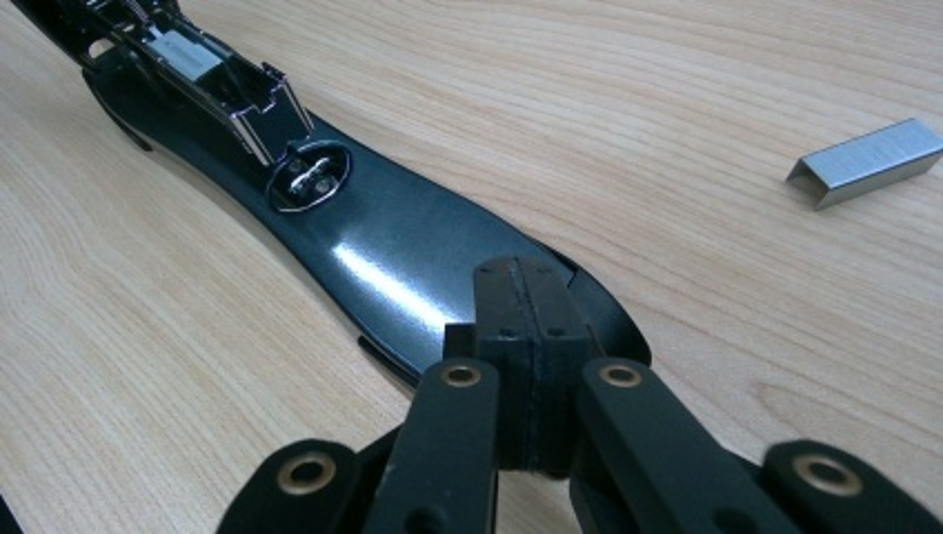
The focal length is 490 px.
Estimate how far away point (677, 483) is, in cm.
4.9
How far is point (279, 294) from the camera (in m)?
0.147
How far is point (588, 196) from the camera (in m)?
0.148
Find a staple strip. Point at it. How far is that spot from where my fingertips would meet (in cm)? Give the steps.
Where the fingertips would meet: at (508, 294), depth ≈ 11.2 cm
Staple strip: at (868, 161), depth ≈ 12.9 cm
Ahead = object depth - fingertip depth = 12.9 - 11.2 = 1.7 cm
Right of the fingertips ≈ 9.8 cm
Down from the fingertips ≈ -3.5 cm
Distance = √(ahead² + right² + down²) = √(1.7² + 9.8² + (-3.5)²) = 10.5 cm
